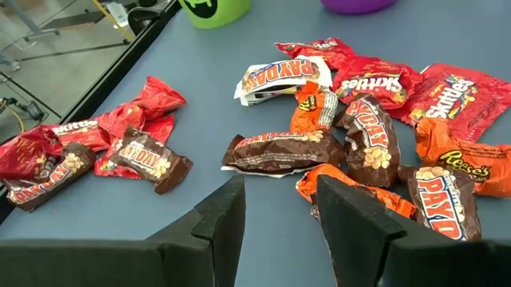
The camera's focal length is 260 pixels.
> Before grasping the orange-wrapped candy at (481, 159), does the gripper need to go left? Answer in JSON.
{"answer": false}
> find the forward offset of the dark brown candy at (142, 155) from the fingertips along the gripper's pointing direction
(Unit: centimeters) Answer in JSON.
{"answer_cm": 12.9}
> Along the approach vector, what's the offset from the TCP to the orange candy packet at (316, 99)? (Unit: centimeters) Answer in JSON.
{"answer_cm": 13.1}
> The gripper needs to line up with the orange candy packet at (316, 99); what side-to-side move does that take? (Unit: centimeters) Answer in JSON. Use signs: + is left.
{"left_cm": -4.1}
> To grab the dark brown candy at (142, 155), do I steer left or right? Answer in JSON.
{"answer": "left"}
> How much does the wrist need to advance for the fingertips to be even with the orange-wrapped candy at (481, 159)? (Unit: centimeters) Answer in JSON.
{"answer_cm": 5.4}
